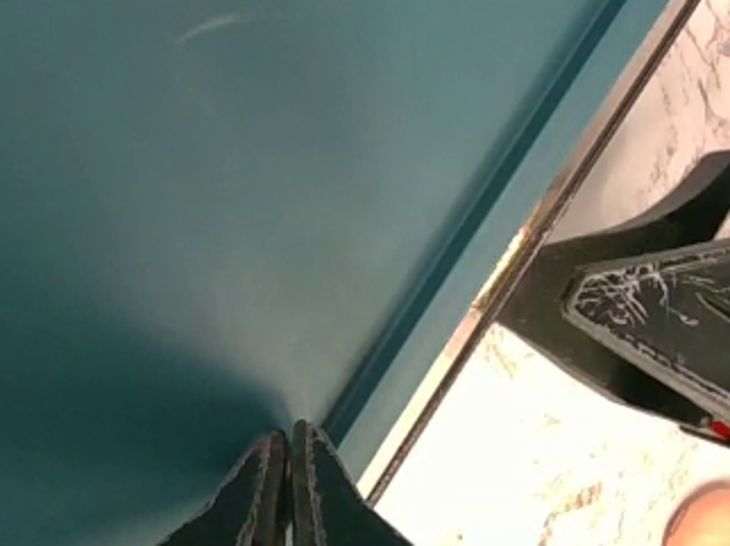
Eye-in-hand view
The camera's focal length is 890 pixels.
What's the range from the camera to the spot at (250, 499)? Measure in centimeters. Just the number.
11.4

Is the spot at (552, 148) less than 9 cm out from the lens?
no

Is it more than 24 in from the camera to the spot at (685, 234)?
no

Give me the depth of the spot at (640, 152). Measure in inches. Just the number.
14.6

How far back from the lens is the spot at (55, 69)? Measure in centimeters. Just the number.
12.4

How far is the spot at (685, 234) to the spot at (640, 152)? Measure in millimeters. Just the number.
62

